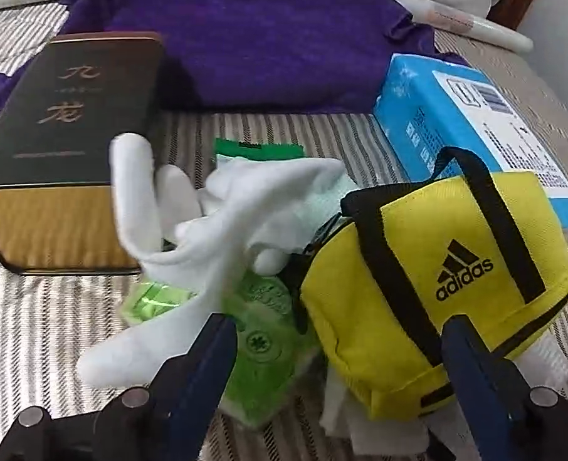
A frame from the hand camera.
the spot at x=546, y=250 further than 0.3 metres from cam nope
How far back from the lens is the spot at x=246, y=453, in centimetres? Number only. 13.8
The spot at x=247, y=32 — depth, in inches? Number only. 12.6
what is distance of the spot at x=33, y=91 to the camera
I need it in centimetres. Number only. 14.4
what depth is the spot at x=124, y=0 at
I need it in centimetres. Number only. 31.5
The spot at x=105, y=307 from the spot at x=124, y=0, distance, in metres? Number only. 0.316
